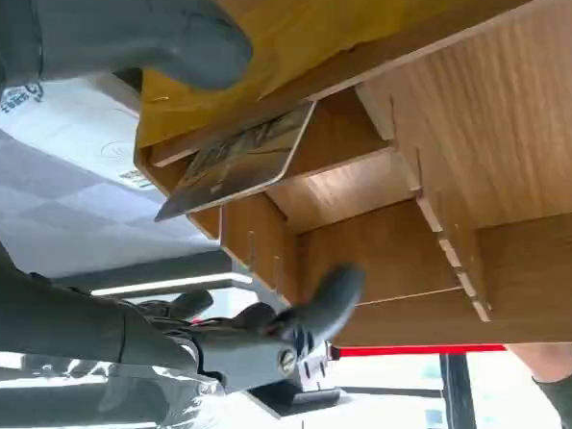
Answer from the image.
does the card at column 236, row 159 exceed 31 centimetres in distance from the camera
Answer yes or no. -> No
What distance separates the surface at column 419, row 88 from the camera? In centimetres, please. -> 17.1 centimetres
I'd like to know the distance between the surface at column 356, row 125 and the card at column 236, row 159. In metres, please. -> 0.045 metres
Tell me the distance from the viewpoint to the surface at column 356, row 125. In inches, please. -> 5.9 inches
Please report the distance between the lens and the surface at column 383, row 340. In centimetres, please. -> 24.9 centimetres
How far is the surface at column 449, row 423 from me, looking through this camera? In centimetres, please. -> 298.9 centimetres
